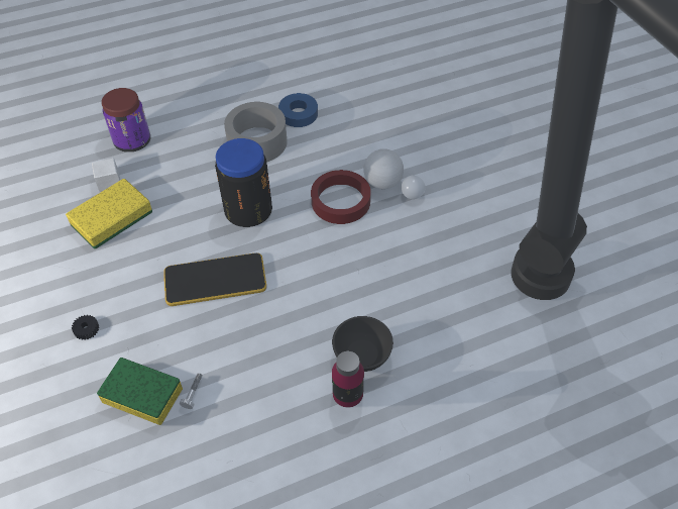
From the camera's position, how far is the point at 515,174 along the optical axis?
4.285ft

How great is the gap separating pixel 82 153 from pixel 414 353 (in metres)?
0.690

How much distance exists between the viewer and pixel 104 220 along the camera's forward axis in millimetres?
1215

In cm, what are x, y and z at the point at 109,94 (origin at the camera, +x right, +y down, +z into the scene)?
(-38.5, -26.8, 129.4)

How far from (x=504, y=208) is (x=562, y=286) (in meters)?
0.192

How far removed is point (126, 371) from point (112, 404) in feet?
0.155

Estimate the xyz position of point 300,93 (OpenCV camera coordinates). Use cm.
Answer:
(-7.1, -29.6, 140.9)

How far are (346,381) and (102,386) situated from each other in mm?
332

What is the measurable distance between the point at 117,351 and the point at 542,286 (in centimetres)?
62.5

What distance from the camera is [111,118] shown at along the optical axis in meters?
1.284

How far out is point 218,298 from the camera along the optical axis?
3.781ft

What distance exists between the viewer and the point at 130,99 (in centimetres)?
128.5

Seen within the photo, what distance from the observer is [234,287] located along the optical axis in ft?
3.802

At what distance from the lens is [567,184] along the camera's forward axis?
980mm

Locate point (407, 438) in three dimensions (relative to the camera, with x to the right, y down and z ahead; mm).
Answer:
(91, 245, 1016)

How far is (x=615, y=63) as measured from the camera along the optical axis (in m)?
1.484

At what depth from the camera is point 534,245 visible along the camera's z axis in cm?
107.6

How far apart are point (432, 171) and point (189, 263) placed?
441 mm
